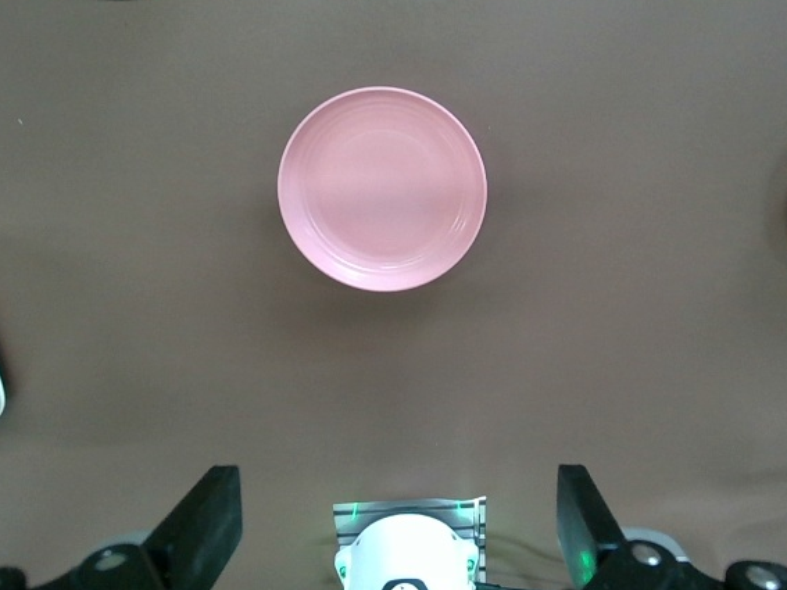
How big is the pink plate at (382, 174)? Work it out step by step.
Actual span: about 19.7 cm
Opposite edges: (278, 189), (486, 189)
Span in pixels = 486 - 278 = 208 px
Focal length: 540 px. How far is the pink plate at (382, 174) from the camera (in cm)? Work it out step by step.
Depth = focal length * actual span / span in pixels = 540 * 19.7 / 208 = 51.1 cm
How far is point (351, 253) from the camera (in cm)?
55.2
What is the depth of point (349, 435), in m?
0.634
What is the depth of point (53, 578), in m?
0.691
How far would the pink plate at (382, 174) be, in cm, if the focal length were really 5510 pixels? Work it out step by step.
Depth = focal length * actual span / span in pixels = 5510 * 19.7 / 208 = 521.9 cm
